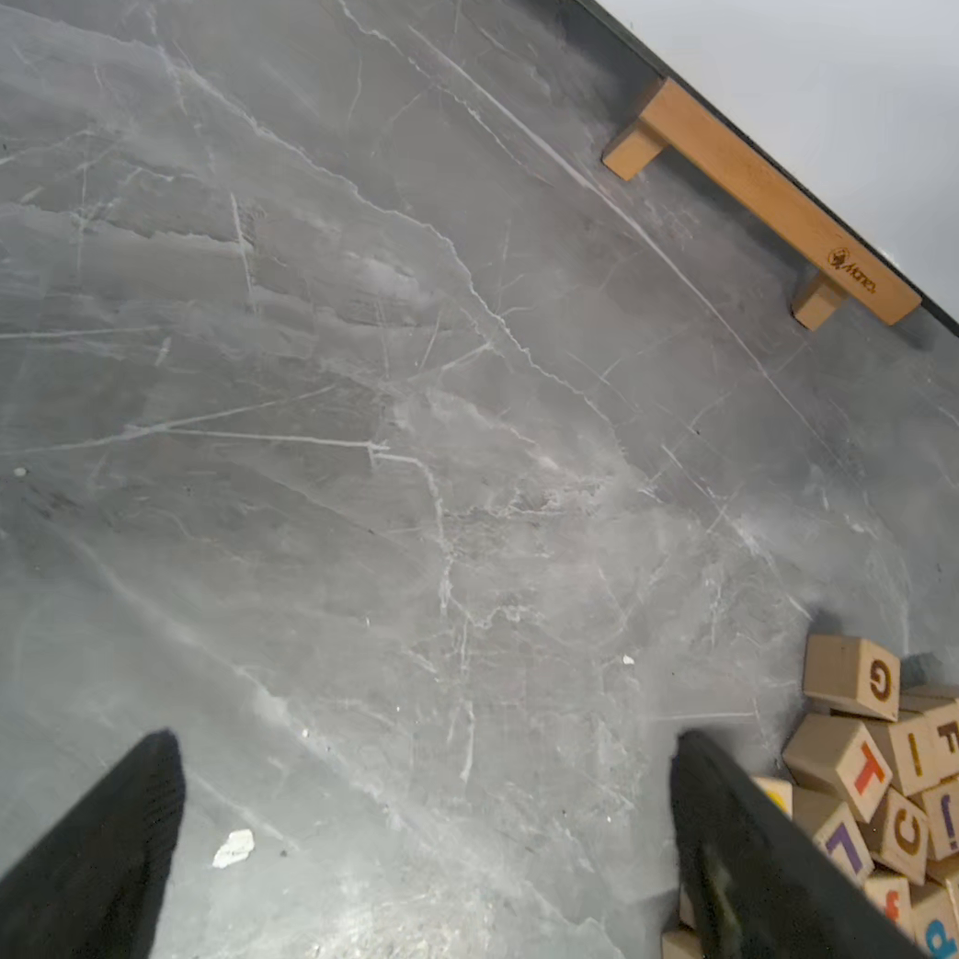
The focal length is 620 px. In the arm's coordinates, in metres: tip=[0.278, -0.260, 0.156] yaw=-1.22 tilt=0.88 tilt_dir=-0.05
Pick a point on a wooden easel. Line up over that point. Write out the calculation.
Wooden easel: pixel (678, 123)
Where the gripper would land: (265, 691)
Error right in the image ~ 0.175 m
Error up in the image ~ 0.248 m
Image right, in the arm's axes = (cos(yaw), sin(yaw)) = (cos(-1.22), sin(-1.22)) = (0.344, -0.939)
Image up, in the arm's axes = (-sin(yaw), cos(yaw)) = (0.939, 0.344)
Move = error right * image right + error up * image up = 0.175 * (0.344, -0.939) + 0.248 * (0.939, 0.344) = (0.293, -0.079) m
New position = tip + move = (0.278, -0.260) + (0.293, -0.079) = (0.571, -0.339) m
Length of the move = sqrt(0.293**2 + (-0.079)**2) = 0.303 m
Already lined up (within 0.02 m)? 0.303 >= 0.02, so no
